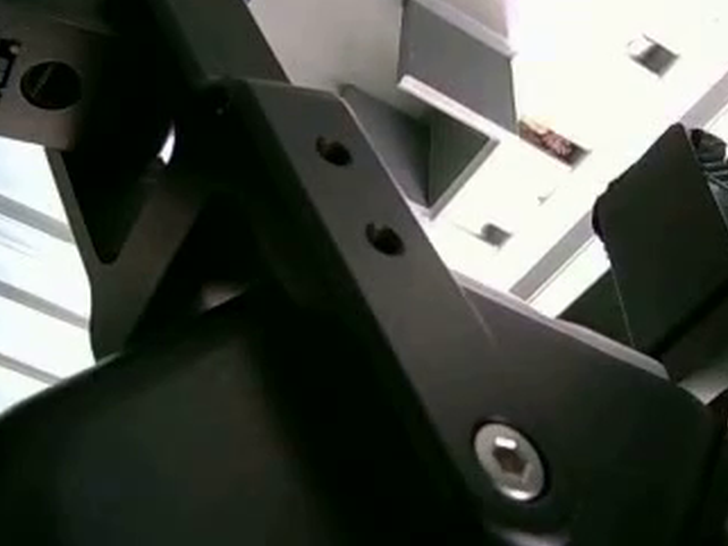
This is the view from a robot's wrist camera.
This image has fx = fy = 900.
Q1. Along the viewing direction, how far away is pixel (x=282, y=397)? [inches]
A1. about 2.9 in

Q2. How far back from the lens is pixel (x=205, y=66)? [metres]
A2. about 0.097 m

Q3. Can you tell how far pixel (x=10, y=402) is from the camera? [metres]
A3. about 0.359 m

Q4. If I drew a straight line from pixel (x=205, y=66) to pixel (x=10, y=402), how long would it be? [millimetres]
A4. about 298 mm

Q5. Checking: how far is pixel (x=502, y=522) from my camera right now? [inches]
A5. about 2.6 in

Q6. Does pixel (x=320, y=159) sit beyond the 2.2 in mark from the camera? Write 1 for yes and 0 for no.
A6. 1

